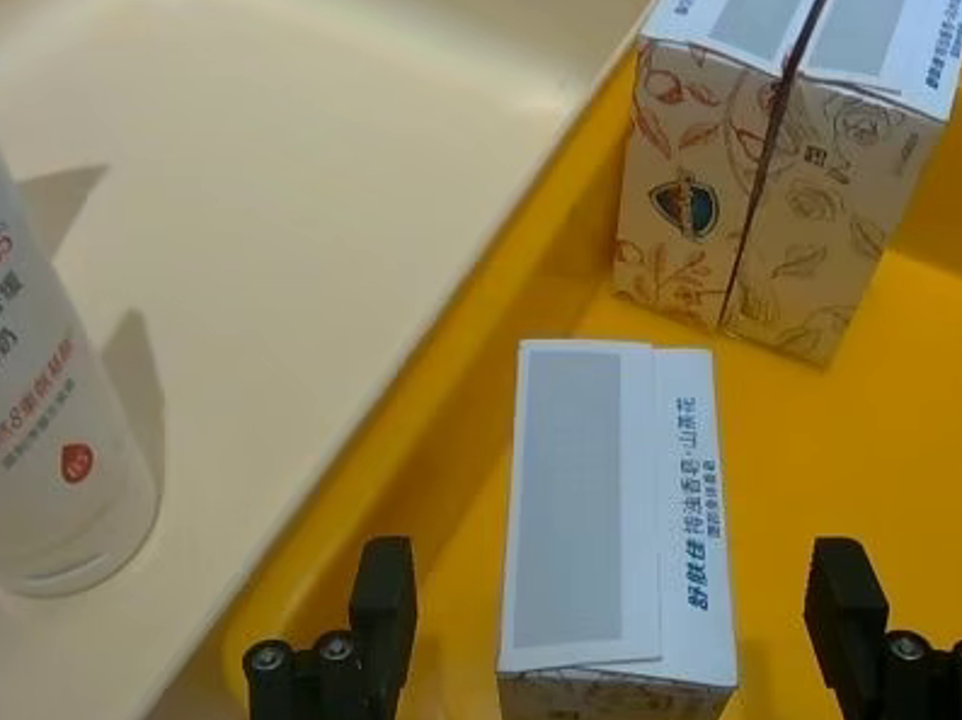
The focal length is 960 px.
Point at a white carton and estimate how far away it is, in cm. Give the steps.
Position in the image: (614, 631)
Edge pixels: (507, 552), (725, 552)
Size in pixels = 725 - 507 = 218 px
Physical size ~ 3.3 cm
Depth = focal length * physical size / size in pixels = 960 * 3.3 / 218 = 14.5 cm
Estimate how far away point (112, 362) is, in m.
0.28
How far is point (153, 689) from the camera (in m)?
0.15
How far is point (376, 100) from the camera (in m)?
0.35
